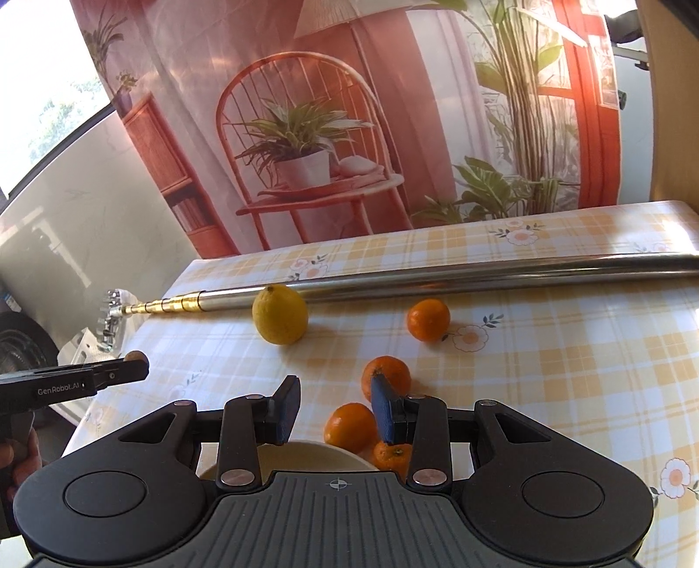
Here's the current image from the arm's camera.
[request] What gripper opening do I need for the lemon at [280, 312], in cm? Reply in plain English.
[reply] A gripper closing on the lemon at [280, 312] needs an opening of about 5.4 centimeters.
